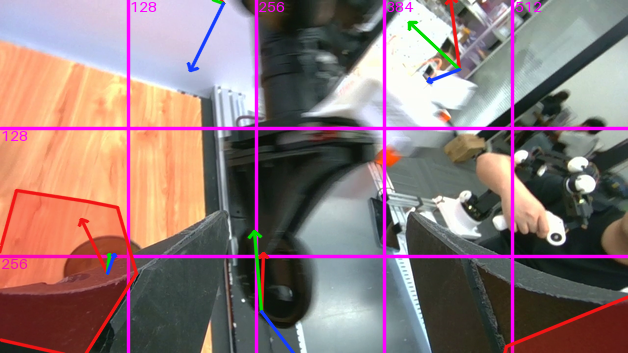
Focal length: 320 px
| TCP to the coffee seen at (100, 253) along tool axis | 5 inches |
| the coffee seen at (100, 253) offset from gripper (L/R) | left by 12 inches |
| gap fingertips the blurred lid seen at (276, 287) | 5 inches |
